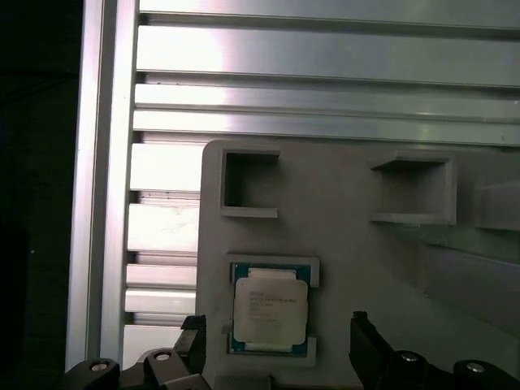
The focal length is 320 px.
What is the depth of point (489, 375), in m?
0.094
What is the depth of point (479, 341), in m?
0.205
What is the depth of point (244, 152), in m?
0.172
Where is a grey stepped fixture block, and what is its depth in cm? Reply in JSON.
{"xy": [418, 179], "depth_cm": 19.6}
